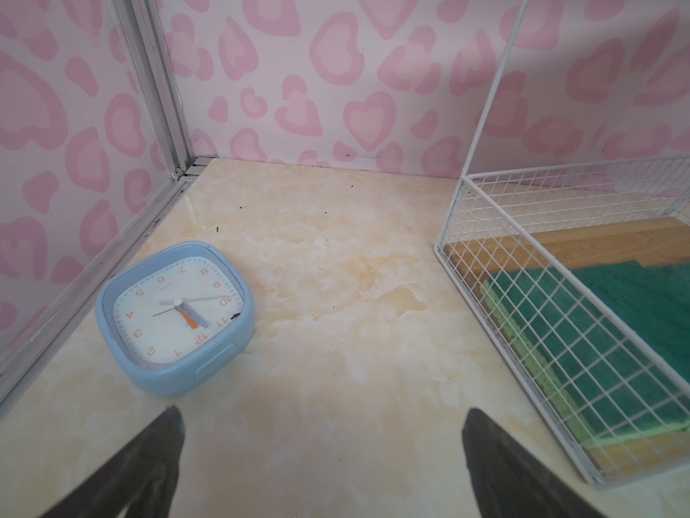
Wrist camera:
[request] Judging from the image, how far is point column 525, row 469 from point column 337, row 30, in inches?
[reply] 16.4 in
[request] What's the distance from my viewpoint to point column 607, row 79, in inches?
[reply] 15.0 in
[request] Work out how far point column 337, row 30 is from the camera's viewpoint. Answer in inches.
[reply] 13.8 in
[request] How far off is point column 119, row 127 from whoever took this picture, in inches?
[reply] 13.3 in
